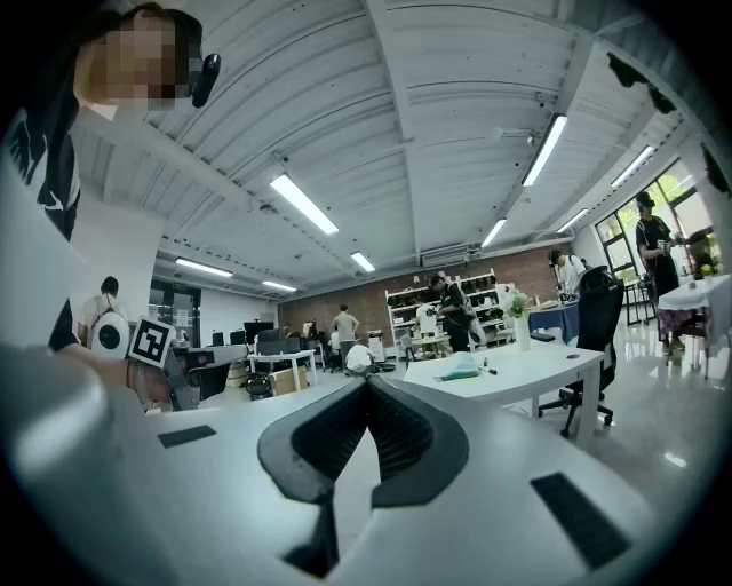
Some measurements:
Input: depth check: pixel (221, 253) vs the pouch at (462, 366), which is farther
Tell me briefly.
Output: Of pixel (221, 253) and the pouch at (462, 366), the one sitting further away is pixel (221, 253).
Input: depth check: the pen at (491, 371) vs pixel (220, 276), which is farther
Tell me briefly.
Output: Of the pen at (491, 371) and pixel (220, 276), the one sitting further away is pixel (220, 276).
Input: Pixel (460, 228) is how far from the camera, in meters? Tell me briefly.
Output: In camera coordinates, pixel (460, 228) has a depth of 3.616m.
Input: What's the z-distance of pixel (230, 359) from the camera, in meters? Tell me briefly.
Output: Measured from the camera, pixel (230, 359) is 0.233m away.
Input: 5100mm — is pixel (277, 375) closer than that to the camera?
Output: yes
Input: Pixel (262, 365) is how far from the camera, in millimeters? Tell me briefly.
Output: From where the picture was taken, pixel (262, 365) is about 3372mm away.
